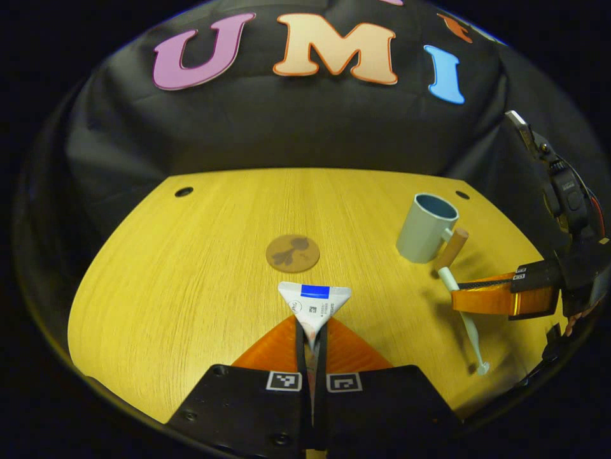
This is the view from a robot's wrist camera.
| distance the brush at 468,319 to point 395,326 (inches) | 3.5 |
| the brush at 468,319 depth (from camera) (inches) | 5.7 |
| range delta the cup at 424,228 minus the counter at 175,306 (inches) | 1.7 |
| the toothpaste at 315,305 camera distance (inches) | 5.0 |
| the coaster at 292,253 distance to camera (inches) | 11.8 |
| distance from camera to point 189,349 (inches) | 6.4 |
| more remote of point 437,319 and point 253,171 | point 253,171 |
